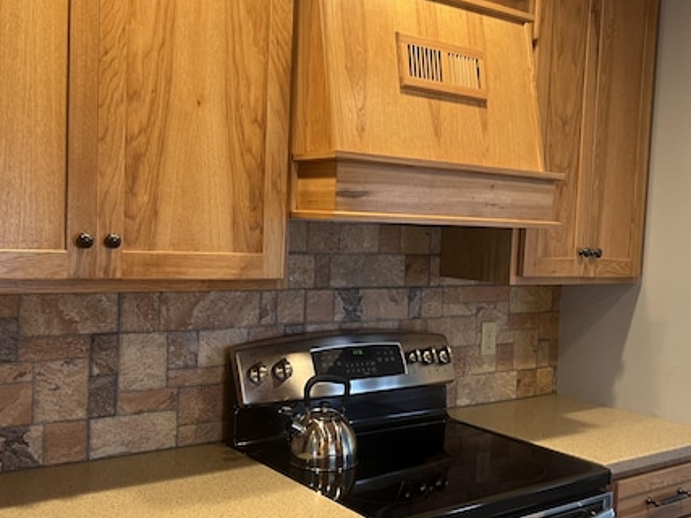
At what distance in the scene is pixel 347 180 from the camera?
1.64 metres

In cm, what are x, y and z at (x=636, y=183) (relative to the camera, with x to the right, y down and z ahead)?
(91, -23, 250)

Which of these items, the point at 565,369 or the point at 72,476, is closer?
the point at 72,476

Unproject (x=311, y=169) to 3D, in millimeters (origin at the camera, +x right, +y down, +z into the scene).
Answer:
(-73, -191, 1689)

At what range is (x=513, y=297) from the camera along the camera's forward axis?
2651 mm

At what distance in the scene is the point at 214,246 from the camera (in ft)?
5.27

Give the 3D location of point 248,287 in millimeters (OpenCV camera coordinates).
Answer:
(-210, 62, 1697)

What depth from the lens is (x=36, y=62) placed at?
4.52ft

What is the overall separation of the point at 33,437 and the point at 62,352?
20 cm

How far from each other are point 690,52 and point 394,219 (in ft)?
4.23

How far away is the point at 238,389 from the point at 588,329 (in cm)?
133

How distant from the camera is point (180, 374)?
1.93 metres

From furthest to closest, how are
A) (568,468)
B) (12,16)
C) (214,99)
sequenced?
(568,468)
(214,99)
(12,16)

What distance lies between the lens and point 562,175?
198 cm

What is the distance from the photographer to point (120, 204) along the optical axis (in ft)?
4.86

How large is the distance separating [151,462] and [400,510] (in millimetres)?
613

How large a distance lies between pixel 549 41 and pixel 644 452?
3.75 ft

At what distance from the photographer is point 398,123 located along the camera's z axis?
1764mm

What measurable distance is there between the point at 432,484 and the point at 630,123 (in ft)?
4.41

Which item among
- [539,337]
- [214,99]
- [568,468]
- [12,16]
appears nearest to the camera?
[12,16]

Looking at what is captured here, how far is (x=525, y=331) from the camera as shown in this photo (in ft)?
8.82

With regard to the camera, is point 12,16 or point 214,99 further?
point 214,99

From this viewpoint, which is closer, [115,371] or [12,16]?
[12,16]
